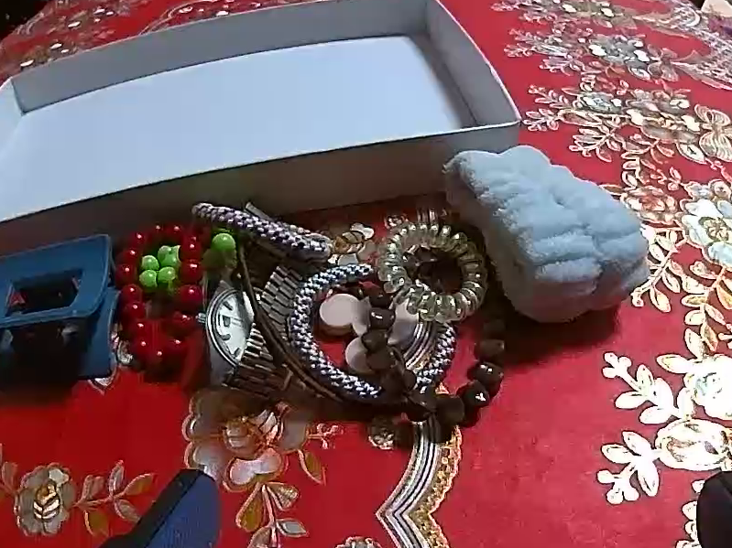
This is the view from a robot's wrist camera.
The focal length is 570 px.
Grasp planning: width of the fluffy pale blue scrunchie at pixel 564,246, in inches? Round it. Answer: 2 inches.
